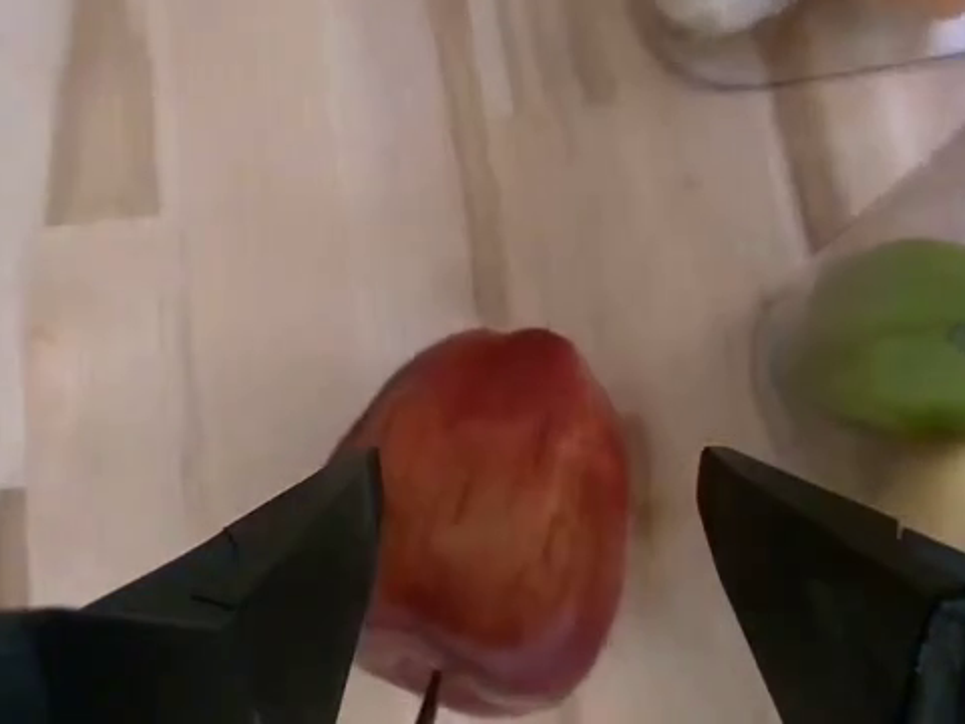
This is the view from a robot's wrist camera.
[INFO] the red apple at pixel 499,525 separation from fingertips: 1.3 cm
